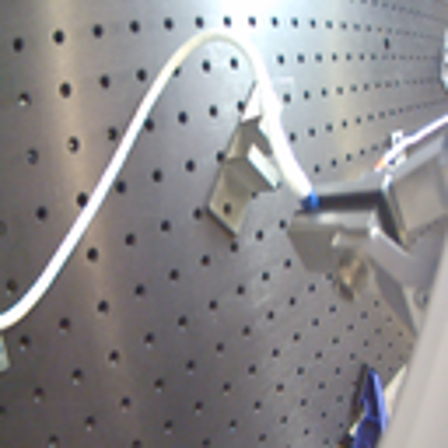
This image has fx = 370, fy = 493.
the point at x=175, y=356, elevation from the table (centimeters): 0.0
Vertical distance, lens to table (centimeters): 21.0
